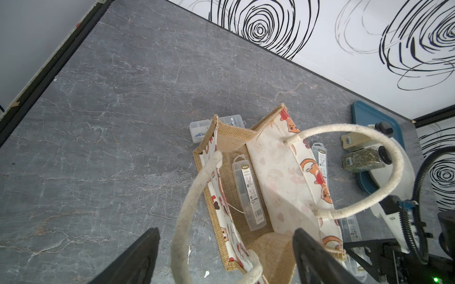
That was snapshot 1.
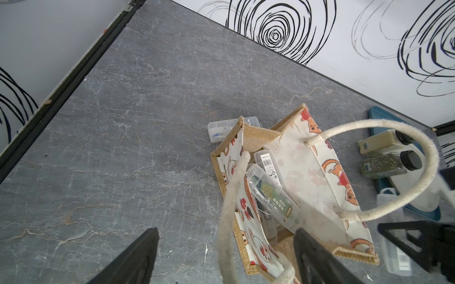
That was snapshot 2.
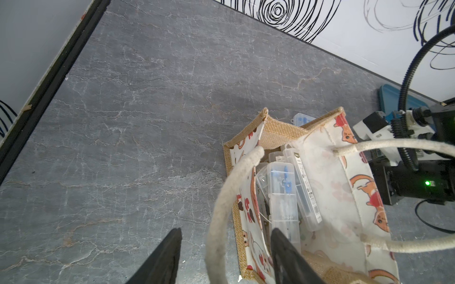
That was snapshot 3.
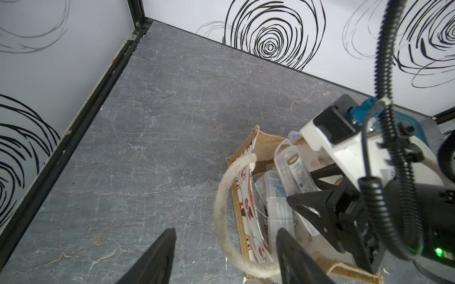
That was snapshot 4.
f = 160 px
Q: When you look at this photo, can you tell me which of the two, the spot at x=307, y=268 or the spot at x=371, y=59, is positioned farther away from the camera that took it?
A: The spot at x=371, y=59.
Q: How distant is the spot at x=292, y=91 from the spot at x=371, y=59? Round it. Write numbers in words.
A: Eleven inches.
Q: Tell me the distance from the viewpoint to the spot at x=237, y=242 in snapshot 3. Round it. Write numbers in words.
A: Eleven inches.
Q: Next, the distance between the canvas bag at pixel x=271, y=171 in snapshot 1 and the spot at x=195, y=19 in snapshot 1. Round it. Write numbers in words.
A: Eighteen inches.
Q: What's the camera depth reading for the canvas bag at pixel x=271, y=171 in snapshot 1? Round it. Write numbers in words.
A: Thirteen inches.
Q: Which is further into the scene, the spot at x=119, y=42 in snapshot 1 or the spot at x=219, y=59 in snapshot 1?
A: The spot at x=219, y=59 in snapshot 1.
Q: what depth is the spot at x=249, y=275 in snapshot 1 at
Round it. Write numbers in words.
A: Six inches.
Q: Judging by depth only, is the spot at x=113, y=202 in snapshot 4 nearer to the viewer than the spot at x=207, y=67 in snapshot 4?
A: Yes.
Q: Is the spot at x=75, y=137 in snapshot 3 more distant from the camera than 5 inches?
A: Yes.
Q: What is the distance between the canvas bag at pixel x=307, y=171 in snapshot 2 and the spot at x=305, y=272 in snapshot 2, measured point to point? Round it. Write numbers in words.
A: Nine inches.
